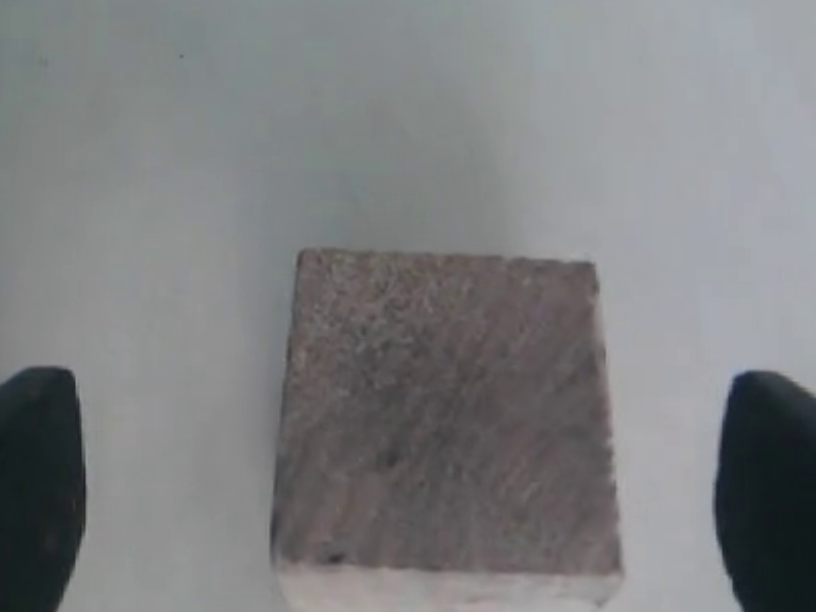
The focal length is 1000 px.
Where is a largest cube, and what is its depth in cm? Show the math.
Pixel: (445, 472)
Edge pixels: (279, 434), (610, 446)
Size in pixels = sqrt((610 - 279)^2 + (446 - 434)^2) = 331 px
Physical size: about 4.7 cm
Depth = focal length * physical size / size in pixels = 1000 * 4.7 / 331 = 14.2 cm
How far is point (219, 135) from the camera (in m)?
0.238
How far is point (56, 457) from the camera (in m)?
0.109
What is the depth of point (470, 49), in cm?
25.3
